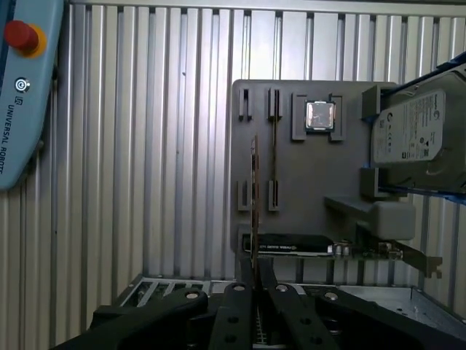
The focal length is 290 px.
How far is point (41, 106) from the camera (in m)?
0.32
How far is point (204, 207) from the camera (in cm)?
35.9
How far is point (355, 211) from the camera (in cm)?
26.6
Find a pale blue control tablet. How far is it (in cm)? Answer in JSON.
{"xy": [25, 109], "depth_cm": 31.8}
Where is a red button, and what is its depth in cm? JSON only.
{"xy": [21, 35], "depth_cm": 29.5}
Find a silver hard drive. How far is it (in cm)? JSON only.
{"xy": [415, 134], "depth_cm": 26.8}
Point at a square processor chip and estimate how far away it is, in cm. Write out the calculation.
Pixel: (320, 116)
Endpoints: (320, 101), (320, 130)
Size in the image = 130 - 101 = 29 px
Real size: about 3.4 cm
Distance from the camera = focal length * real size / size in the image = 290 * 3.4 / 29 = 34.0 cm
